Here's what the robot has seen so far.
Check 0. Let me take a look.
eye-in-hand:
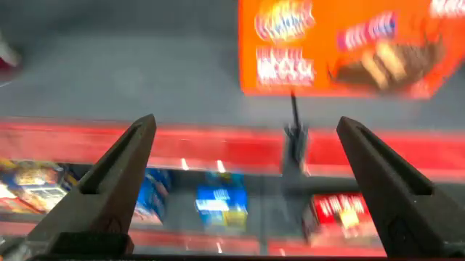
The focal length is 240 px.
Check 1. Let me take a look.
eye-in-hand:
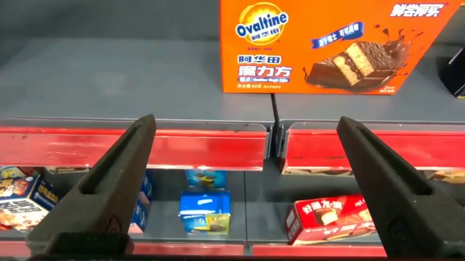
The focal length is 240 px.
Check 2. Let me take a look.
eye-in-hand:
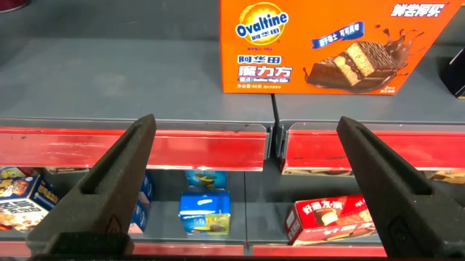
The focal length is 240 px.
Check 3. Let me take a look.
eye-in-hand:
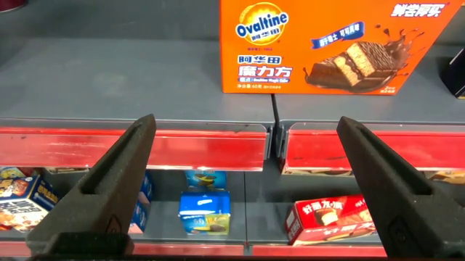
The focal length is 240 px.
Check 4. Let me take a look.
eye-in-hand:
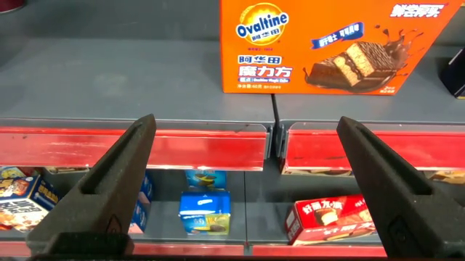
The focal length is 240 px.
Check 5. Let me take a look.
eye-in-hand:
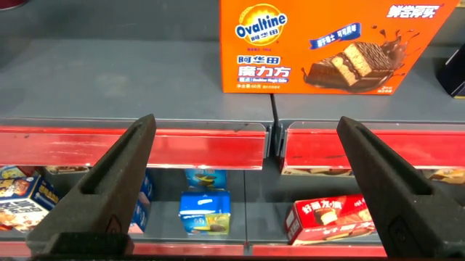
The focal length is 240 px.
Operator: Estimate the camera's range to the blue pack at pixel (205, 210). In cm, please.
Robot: 47.1 centimeters.
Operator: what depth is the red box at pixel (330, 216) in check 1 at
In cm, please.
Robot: 47.4 centimeters.
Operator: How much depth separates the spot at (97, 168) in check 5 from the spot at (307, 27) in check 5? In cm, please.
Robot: 10.7 centimeters.
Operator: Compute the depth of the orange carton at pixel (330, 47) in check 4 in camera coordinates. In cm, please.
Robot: 19.9 centimeters.
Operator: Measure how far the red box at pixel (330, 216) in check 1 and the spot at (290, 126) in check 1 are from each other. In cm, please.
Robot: 34.7 centimeters.
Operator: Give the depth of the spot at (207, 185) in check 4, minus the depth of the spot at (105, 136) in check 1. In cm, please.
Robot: 37.6 centimeters.
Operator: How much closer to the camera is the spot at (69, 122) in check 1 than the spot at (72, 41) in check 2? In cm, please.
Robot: 8.4 centimeters.
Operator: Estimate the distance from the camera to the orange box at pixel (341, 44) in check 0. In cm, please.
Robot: 18.5 centimeters.
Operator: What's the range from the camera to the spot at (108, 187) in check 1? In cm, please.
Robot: 7.9 centimeters.
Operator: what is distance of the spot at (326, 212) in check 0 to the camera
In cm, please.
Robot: 46.8 centimeters.
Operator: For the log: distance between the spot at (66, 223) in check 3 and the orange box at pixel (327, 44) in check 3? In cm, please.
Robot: 20.6 centimeters.
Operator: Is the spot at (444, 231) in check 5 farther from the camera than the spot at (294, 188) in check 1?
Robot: No.
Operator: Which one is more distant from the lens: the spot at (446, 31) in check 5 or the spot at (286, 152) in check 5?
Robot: The spot at (446, 31) in check 5.
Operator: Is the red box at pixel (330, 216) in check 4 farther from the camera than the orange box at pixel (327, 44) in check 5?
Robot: Yes.
